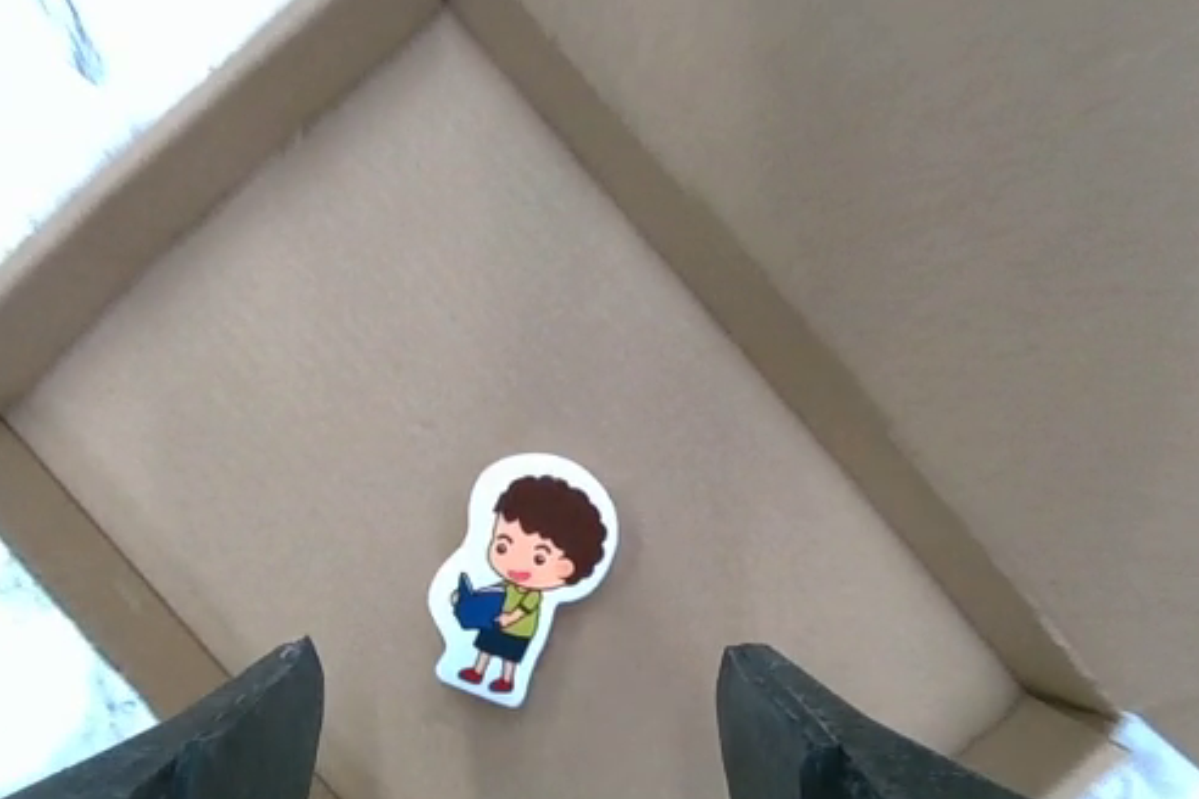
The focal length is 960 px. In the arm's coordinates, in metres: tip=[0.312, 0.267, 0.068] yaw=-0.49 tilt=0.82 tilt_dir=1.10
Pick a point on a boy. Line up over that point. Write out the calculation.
Boy: at (522, 571)
Spot straight below the gripper: (527, 622)
Gap right in the picture ≈ -0.001 m
Gap up in the picture ≈ 0.010 m
Picture right, in the arm's axes = (cos(yaw), sin(yaw)) = (cos(-0.49), sin(-0.49)) = (0.882, -0.471)
Picture up, in the arm's axes = (-sin(yaw), cos(yaw)) = (0.471, 0.882)
Move = gap right × picture right + gap up × picture up = -0.001 × (0.882, -0.471) + 0.010 × (0.471, 0.882) = (0.004, 0.009) m
New position = tip + move = (0.312, 0.267) + (0.004, 0.009) = (0.316, 0.276) m
Length of the move = √(0.004² + 0.009²) = 0.010 m
Lined up before moving (within 0.02 m)? 0.010 < 0.02, so yes
